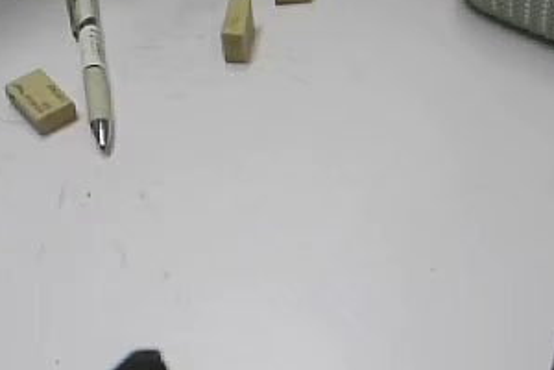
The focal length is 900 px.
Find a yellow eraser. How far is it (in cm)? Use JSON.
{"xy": [48, 110], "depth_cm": 44.8}
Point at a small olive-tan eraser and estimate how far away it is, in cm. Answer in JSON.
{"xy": [237, 32], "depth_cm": 47.6}
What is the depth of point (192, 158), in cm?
44.5
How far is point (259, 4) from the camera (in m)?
0.521
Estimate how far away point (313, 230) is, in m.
0.420
